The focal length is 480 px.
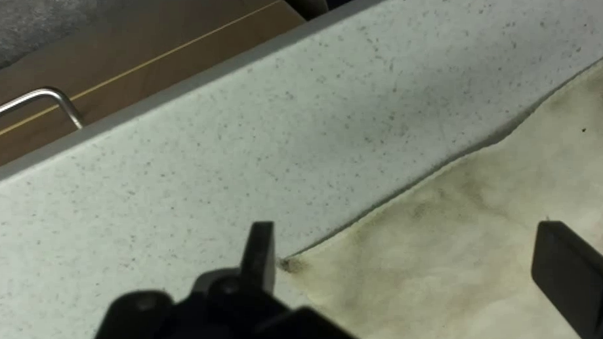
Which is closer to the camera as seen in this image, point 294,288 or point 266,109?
point 266,109

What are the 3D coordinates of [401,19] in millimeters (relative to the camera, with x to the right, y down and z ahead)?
(50, -75, 241)

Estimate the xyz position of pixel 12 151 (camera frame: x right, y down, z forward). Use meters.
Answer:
(-0.203, -0.013, 0.342)

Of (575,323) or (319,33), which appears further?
(319,33)

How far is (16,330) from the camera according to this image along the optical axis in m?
0.28

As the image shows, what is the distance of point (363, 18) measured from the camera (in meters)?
0.24

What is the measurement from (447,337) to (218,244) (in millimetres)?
190

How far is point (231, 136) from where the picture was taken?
0.25 meters

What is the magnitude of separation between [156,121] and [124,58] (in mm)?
275

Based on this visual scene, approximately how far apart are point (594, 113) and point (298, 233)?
191mm

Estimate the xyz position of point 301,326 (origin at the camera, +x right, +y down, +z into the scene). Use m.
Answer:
(0.000, 0.031, 0.093)

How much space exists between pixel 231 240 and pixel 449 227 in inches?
5.43

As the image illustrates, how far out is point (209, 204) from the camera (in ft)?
0.87

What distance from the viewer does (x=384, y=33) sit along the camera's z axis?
243 millimetres

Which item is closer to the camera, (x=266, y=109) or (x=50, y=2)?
(x=266, y=109)

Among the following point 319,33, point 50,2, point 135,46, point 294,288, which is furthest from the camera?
point 50,2

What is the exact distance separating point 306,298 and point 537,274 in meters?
0.18

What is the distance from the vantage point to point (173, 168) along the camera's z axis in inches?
9.94

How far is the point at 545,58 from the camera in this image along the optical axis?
0.27 m

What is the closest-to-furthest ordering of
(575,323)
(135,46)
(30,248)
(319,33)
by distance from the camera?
1. (575,323)
2. (319,33)
3. (30,248)
4. (135,46)

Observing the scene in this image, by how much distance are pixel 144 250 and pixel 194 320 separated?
0.567 ft

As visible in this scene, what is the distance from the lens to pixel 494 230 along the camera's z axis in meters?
0.31

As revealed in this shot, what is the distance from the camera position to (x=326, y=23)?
24.2 centimetres
